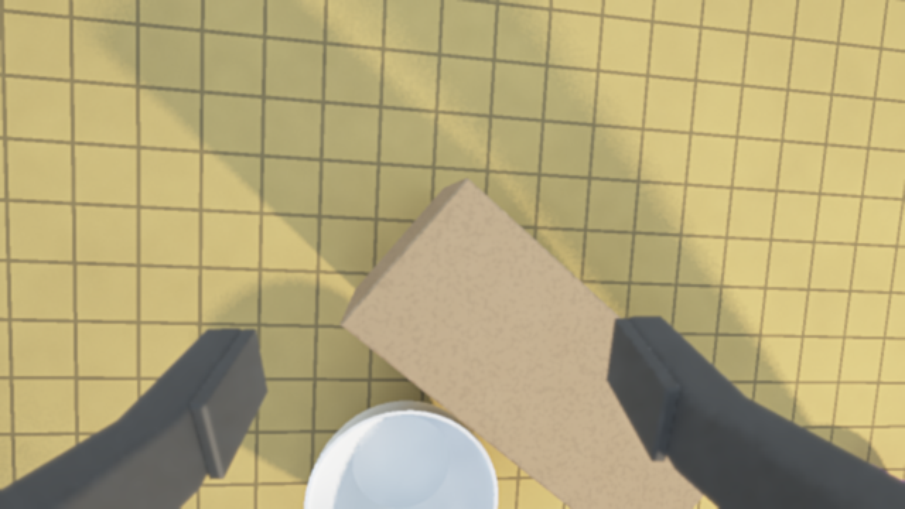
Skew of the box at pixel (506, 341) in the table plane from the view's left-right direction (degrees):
41°
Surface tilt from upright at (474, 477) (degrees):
29°
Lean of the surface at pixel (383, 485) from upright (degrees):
90°
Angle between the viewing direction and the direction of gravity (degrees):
9°
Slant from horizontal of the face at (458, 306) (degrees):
0°
